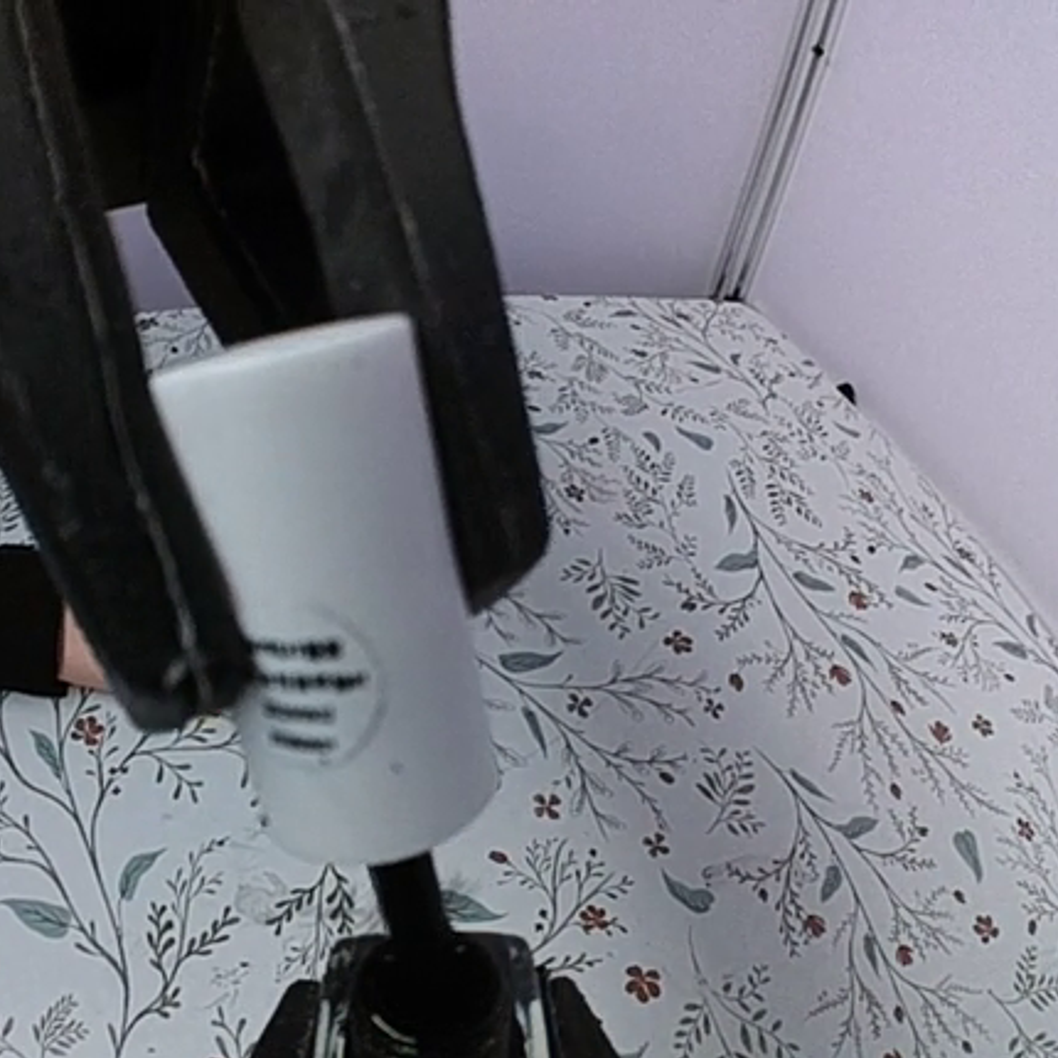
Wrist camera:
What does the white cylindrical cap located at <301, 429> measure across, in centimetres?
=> 1.2 cm.
